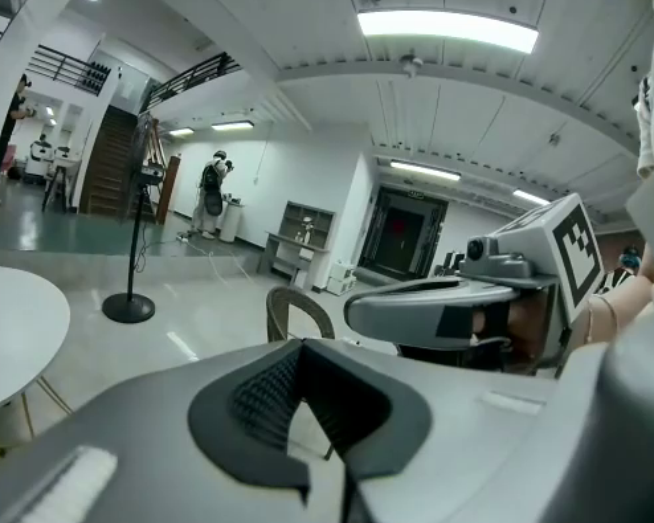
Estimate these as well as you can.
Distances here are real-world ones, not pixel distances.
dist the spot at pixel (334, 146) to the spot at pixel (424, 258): 12 feet.
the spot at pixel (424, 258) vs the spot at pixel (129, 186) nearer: The spot at pixel (129, 186).
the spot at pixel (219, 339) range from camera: 4 feet.
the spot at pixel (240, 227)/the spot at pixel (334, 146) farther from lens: The spot at pixel (240, 227).
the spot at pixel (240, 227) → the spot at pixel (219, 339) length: 9 feet.
